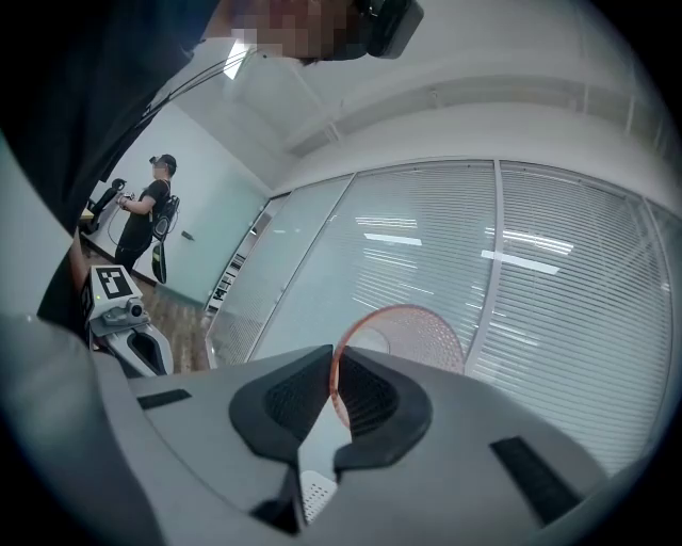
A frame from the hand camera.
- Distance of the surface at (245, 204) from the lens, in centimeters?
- That's 250.8 cm.
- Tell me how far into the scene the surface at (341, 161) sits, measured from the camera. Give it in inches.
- Estimated at 67.3 in.
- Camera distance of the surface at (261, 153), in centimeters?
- Roughly 256.5 cm.
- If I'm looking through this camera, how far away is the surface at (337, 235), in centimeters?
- It's 111.3 cm away.
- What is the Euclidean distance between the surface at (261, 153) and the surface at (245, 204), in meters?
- Just about 1.134 m.
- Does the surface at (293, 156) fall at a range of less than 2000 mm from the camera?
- no
